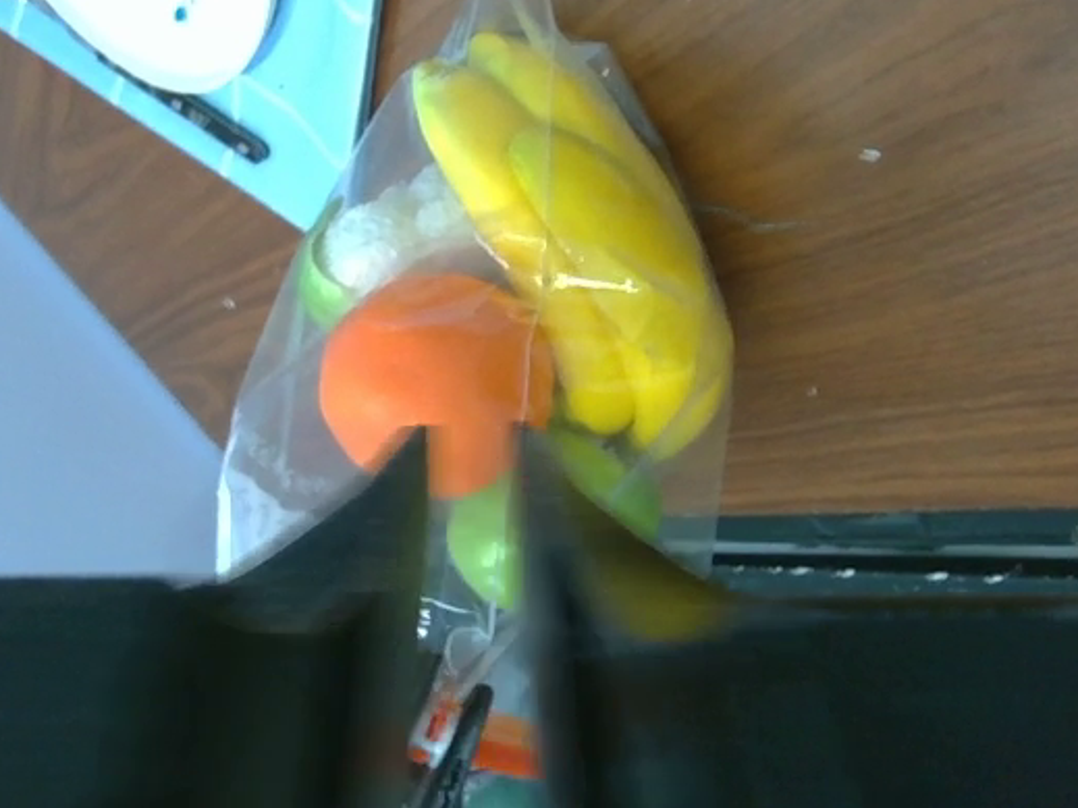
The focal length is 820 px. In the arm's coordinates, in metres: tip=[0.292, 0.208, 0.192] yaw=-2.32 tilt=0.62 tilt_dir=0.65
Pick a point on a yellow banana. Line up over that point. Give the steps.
Yellow banana: at (470, 119)
Going straight down, the gripper lands at: (806, 63)
Offset right in the image ~ -0.086 m
Offset up in the image ~ -0.020 m
Image right, in the arm's axes = (cos(yaw), sin(yaw)) = (cos(-2.32), sin(-2.32)) = (-0.681, -0.732)
Image up, in the arm's axes = (-sin(yaw), cos(yaw)) = (0.732, -0.681)
Move = offset right * image right + offset up * image up = -0.086 * (-0.681, -0.732) + (-0.020) * (0.732, -0.681) = (0.044, 0.077) m
Target = tip + move = (0.292, 0.208) + (0.044, 0.077) = (0.336, 0.285) m
Distance to move = sqrt(0.044**2 + 0.077**2) = 0.089 m
Lined up before moving (within 0.02 m)? 0.089 >= 0.02, so no
